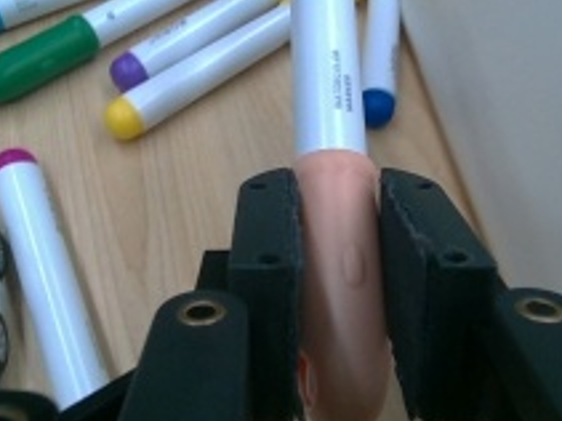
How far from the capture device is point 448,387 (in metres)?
0.08

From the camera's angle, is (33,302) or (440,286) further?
(33,302)

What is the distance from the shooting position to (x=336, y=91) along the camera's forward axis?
0.406 feet

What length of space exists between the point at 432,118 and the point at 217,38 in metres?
0.09

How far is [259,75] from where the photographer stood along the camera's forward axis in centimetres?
23.2

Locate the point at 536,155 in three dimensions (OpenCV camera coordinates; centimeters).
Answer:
(7.2, -1.5, 16.0)

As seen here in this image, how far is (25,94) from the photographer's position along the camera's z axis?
215mm

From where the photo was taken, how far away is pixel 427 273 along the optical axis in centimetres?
7.5

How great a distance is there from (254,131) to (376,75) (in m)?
0.05

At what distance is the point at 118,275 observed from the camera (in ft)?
0.60

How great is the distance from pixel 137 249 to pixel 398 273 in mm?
120

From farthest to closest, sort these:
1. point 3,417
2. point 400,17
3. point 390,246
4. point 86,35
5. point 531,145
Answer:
point 400,17
point 86,35
point 531,145
point 390,246
point 3,417

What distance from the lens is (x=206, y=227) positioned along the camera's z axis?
0.641 ft

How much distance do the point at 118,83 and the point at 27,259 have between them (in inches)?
2.98

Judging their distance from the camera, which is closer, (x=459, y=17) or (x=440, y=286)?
(x=440, y=286)

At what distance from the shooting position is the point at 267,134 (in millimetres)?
218

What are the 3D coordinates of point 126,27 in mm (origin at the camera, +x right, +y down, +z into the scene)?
(-61, -72, 224)

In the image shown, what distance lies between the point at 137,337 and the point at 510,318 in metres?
0.13

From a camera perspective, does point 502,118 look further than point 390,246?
Yes

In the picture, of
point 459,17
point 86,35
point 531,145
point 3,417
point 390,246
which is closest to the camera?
point 3,417

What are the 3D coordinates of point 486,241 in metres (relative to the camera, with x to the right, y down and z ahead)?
(0.071, 0.010, 0.200)

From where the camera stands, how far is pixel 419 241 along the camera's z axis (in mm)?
79
